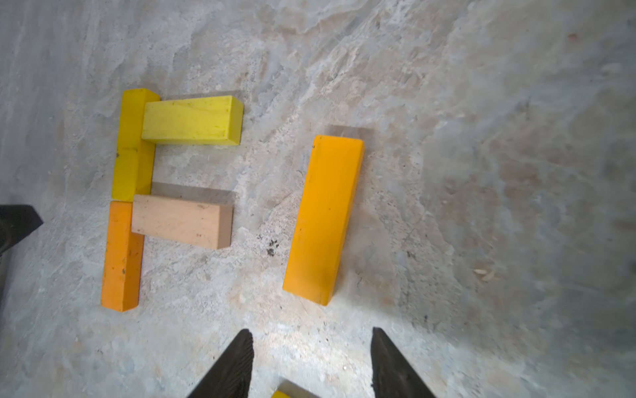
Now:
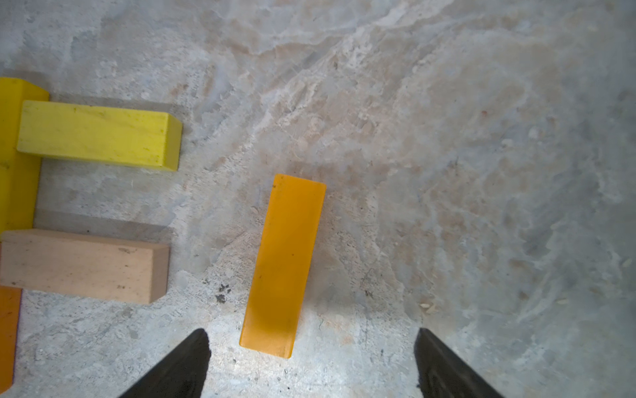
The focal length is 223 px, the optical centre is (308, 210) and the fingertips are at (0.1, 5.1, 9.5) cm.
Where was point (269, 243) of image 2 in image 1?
[308, 199]
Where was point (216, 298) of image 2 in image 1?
[267, 252]
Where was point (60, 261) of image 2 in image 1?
[163, 215]
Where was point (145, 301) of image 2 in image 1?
[214, 247]
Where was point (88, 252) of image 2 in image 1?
[179, 208]
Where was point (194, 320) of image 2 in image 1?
[250, 269]
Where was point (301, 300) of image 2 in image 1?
[337, 253]
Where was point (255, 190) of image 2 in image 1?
[300, 156]
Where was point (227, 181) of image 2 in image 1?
[277, 150]
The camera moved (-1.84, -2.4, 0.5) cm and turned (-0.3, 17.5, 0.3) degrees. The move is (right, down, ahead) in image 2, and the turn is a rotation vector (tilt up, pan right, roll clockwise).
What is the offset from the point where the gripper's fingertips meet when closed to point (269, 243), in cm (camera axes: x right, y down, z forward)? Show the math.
Match in image 1: (308, 199)
Lens distortion: small, but non-square pixels can throw off triangulation
Depth ≈ 12.3 cm
Right of the camera = (x - centre x) · depth / focal length = (269 - 308) · 12.3 / 223 = -2.2 cm
Down from the camera = (y - centre y) · depth / focal length = (243 - 210) · 12.3 / 223 = 1.8 cm
From the fingertips = (right, down, depth) - fingertips = (-2.2, 1.8, 12.3) - (0.1, 5.1, 9.5) = (-2.3, -3.3, 2.8) cm
Between the fingers? no
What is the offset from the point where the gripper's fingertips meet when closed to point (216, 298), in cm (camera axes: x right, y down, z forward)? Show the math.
Match in image 1: (267, 252)
Lens distortion: small
Corrected for the turn = (267, 252) rotated by (0.3, -17.5, -0.3) degrees = (190, 256)
Disparity in y = 256 - 298 = -42 px
Pixels from centre = 256 - 210 = 46 px
Depth = (focal length · move down - pixels from centre · move ahead) / disparity = (223 · (-2.4) - 46 · 0.5) / (-42) = (-535.2 - 23) / (-42) = -558.2 / (-42) = 13.3 cm
Right of the camera ≈ -5.5 cm
Down from the camera ≈ 4.9 cm
From the fingertips = (right, down, depth) - fingertips = (-5.5, 4.9, 13.3) - (0.1, 5.1, 9.5) = (-5.6, -0.2, 3.8) cm
Between the fingers? no
